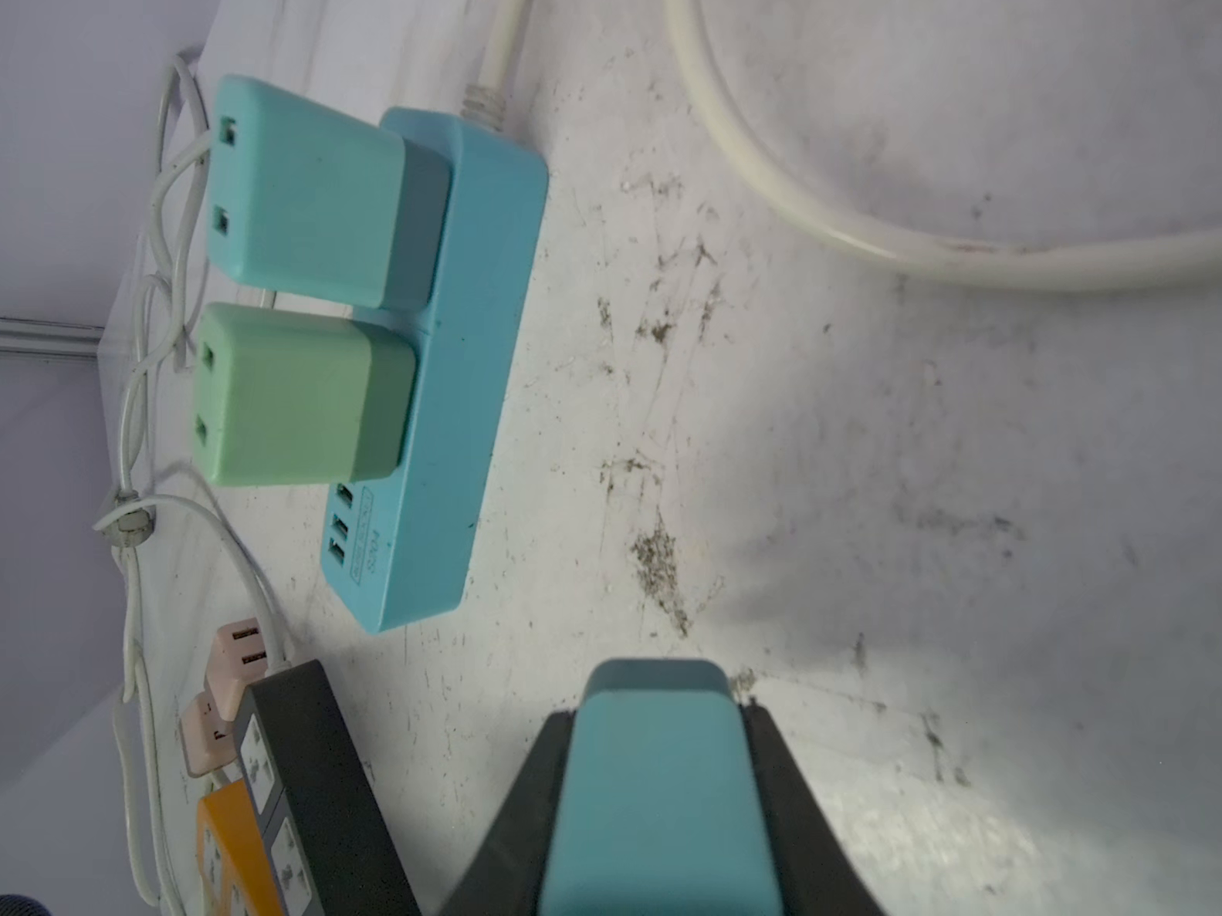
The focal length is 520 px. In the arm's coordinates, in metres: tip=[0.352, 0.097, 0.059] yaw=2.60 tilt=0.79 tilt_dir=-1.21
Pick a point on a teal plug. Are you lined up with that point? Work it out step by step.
Teal plug: pixel (330, 194)
Spot straight below the gripper: (755, 656)
Error right in the picture ≈ -0.074 m
Error up in the picture ≈ 0.102 m
Picture right, in the arm's axes = (cos(yaw), sin(yaw)) = (cos(2.60), sin(2.60)) = (-0.857, 0.516)
Picture up, in the arm's axes = (-sin(yaw), cos(yaw)) = (-0.516, -0.857)
Move = error right * picture right + error up * picture up = -0.074 * (-0.857, 0.516) + 0.102 * (-0.516, -0.857) = (0.011, -0.126) m
Target = tip + move = (0.352, 0.097) + (0.011, -0.126) = (0.363, -0.029) m
Length of the move = sqrt(0.011^2 + (-0.126)^2) = 0.126 m
Lined up (within 0.02 m)? 0.126 >= 0.02, so no
